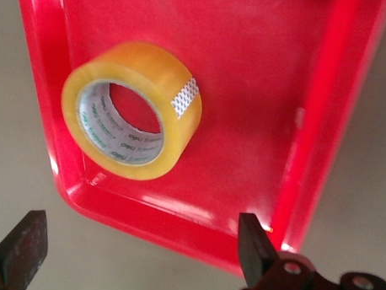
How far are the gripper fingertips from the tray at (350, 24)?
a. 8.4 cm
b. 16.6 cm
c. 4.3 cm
b
